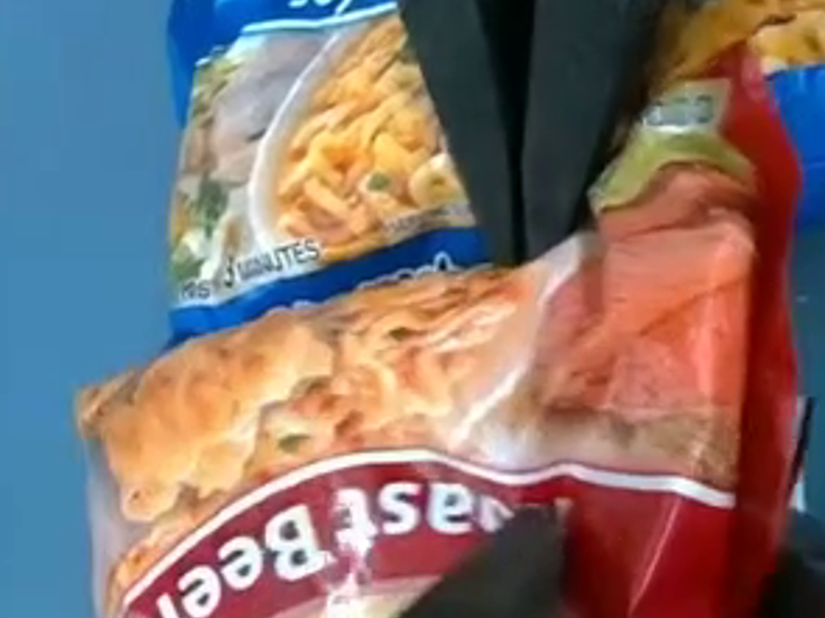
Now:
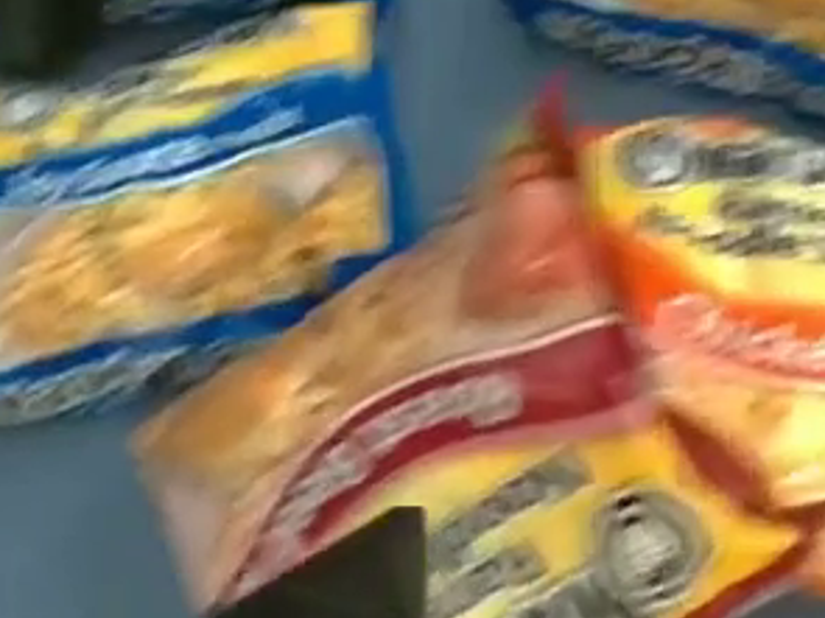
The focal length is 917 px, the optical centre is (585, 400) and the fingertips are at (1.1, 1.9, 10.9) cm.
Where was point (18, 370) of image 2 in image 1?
[305, 274]
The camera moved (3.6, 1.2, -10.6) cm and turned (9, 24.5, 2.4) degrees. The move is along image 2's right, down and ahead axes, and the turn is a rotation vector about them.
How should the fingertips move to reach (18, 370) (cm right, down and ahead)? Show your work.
Match in image 1: (305, 274)
Lens distortion: small
With the camera's turn undone = (305, 274) rotated by (-9, -24.5, -2.4) degrees = (-224, 431)
Disparity in x = -224 - 18 = -242 px
Pixels from centre = -224 - 585 = -809 px
Depth = (focal length × move right - pixels from centre × move ahead) / disparity = (917 × 3.6 - (-809) × (-10.6)) / (-242) = (3301.2 - 8575.4) / (-242) = -5274.2 / (-242) = 21.8 cm
Right of the camera = (x - centre x) × depth / focal length = (18 - 585) × 21.8 / 917 = -13.5 cm
Down from the camera = (y - centre y) × depth / focal length = (370 - 400) × 21.8 / 917 = -0.7 cm
From the fingertips = (right, down, depth) - fingertips = (-13.5, -0.7, 21.8) - (1.1, 1.9, 10.9) = (-14.6, -2.6, 10.9) cm
Would closing now pinch that exact spot? no
